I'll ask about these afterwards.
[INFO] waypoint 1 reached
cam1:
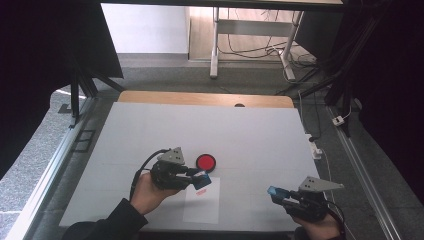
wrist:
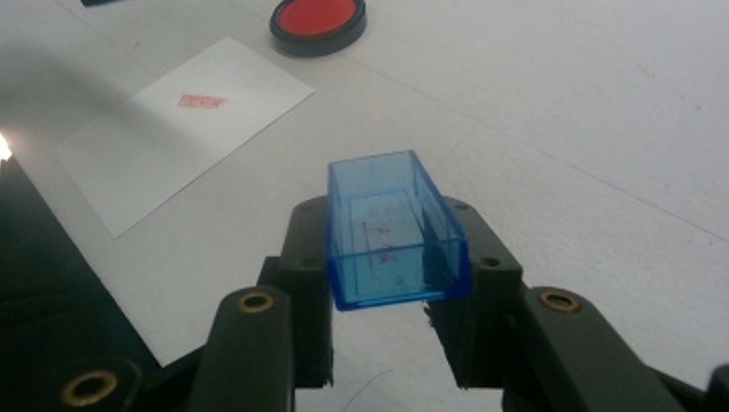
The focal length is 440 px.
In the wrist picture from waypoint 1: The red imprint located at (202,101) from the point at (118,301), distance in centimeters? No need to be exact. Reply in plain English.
Close to 14 cm.

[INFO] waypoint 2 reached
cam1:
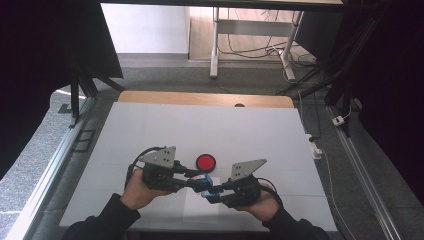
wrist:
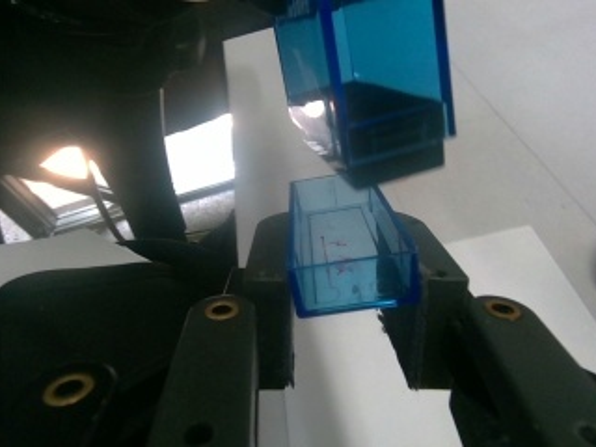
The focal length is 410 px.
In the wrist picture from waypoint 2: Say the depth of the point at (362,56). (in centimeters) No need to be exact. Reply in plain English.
The camera is 7 cm from the point at (362,56).

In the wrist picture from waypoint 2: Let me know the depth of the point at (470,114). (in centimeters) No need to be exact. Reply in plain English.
The depth is 29 cm.

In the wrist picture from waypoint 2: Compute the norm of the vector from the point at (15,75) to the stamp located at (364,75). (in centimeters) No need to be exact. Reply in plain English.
It comes to 31 cm.

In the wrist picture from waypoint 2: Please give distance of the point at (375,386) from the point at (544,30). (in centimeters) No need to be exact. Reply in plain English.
Somewhere around 33 cm.

